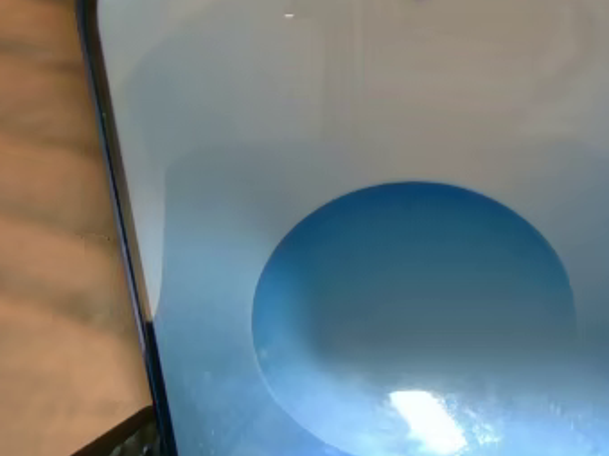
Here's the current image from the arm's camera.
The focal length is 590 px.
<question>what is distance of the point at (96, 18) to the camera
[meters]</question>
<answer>0.07 meters.</answer>
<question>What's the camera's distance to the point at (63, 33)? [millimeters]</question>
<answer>It's about 84 millimeters away.</answer>
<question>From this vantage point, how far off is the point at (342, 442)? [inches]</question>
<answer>Roughly 3 inches.</answer>
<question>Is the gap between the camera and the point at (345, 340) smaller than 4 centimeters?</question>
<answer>Nope</answer>
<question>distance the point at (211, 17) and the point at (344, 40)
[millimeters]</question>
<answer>15 millimeters or so.</answer>
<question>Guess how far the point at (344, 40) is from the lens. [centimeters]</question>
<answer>It's 6 centimeters away.</answer>
